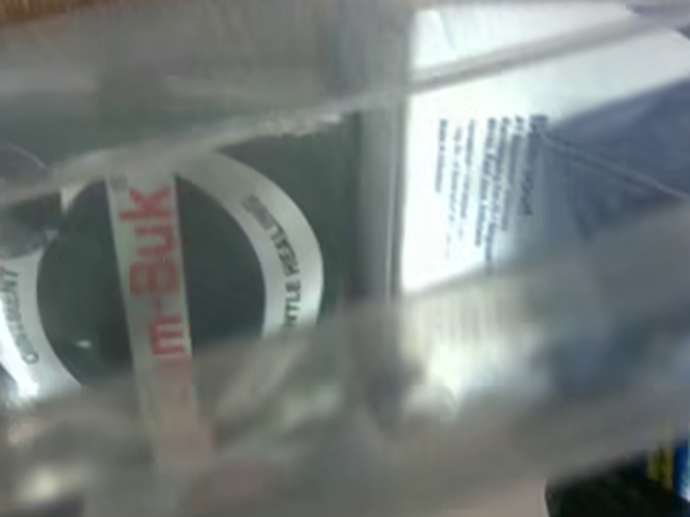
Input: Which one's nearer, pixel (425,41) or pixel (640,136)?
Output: pixel (425,41)
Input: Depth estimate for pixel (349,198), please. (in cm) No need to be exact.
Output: 13
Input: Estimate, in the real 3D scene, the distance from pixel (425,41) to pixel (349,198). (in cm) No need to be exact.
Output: 4
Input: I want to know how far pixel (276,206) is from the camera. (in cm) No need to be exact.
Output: 13
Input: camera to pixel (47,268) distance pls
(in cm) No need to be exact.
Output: 12
